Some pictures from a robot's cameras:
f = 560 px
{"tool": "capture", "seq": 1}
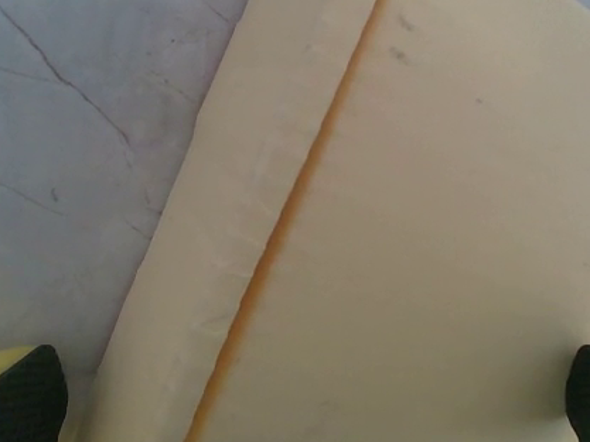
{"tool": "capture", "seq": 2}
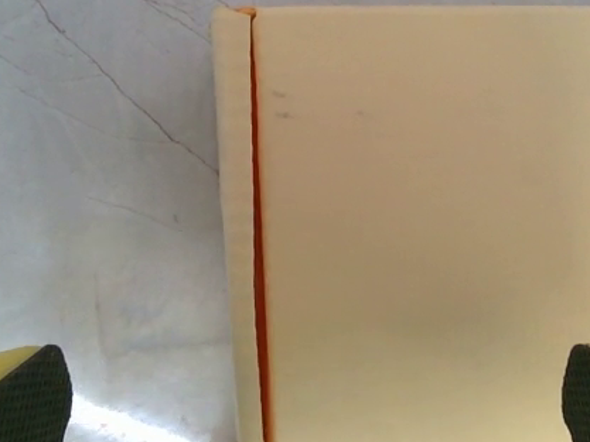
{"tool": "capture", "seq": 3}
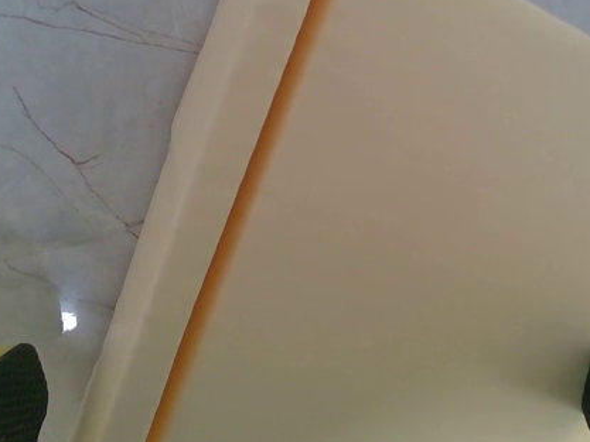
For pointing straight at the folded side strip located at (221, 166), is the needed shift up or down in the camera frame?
up
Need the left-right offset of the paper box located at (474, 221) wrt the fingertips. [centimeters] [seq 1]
2.3 cm right
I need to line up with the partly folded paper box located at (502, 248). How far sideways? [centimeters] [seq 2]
3.7 cm right
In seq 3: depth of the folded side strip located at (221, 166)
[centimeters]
7.2 cm
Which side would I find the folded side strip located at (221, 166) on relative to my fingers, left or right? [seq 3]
left
